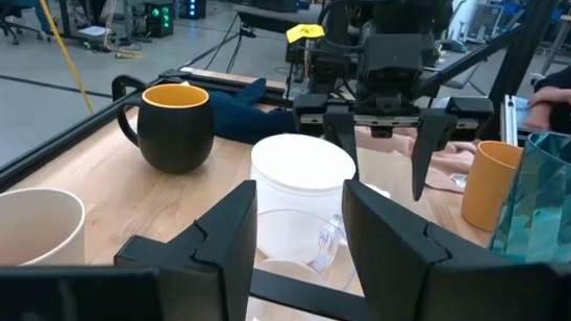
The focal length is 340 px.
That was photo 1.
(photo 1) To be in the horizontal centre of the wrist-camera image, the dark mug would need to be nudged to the right.
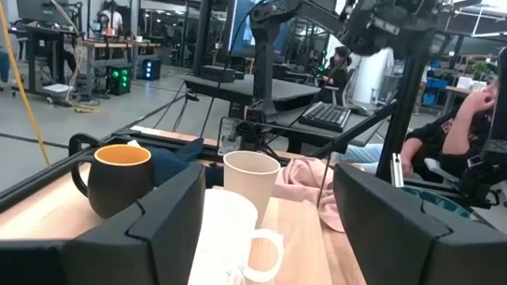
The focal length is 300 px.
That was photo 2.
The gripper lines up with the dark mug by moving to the left.
